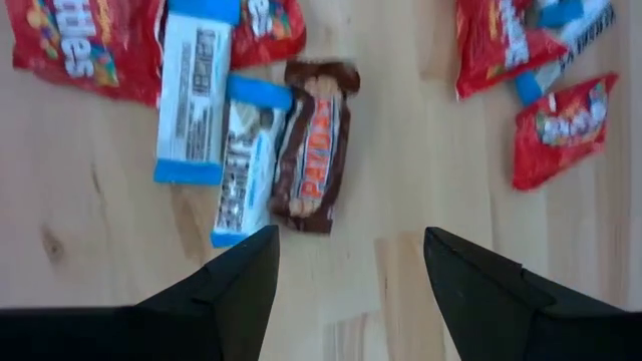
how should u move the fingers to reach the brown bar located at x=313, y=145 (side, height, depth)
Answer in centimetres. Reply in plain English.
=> 1.6 cm left, 1.7 cm up and 6.6 cm forward from the fingertips.
